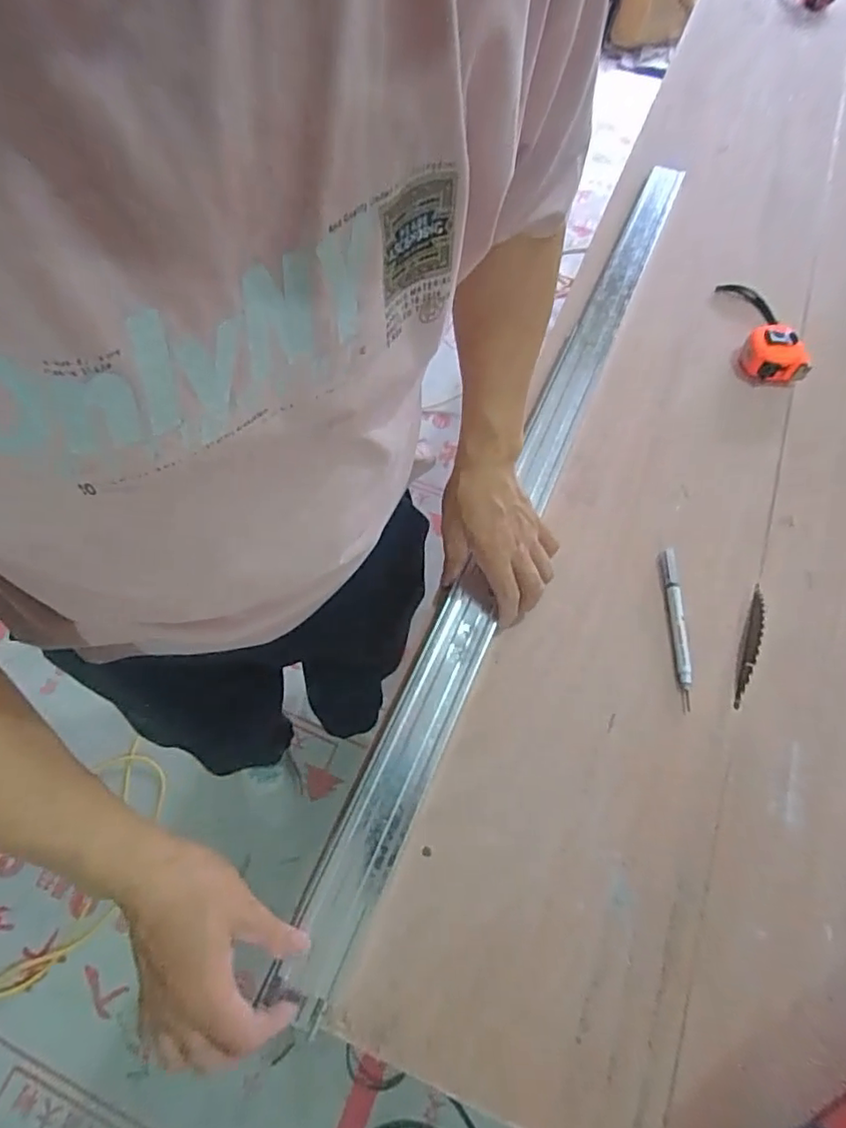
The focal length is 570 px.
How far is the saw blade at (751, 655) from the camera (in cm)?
55.4
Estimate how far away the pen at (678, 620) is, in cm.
56.3
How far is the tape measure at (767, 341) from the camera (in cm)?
75.3
